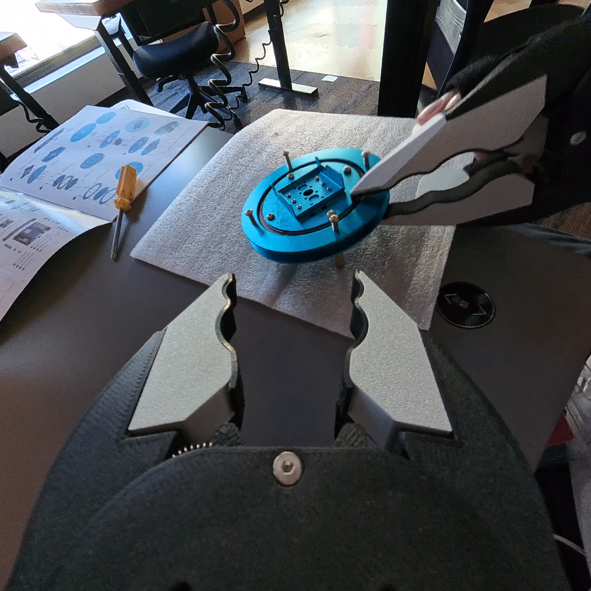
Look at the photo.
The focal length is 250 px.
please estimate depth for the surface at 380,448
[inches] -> 2.7 inches
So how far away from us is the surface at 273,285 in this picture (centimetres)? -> 20.4 centimetres
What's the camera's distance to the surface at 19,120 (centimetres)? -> 206.3 centimetres
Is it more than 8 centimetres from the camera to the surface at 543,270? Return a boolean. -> True
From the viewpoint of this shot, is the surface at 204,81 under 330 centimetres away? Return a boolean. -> True
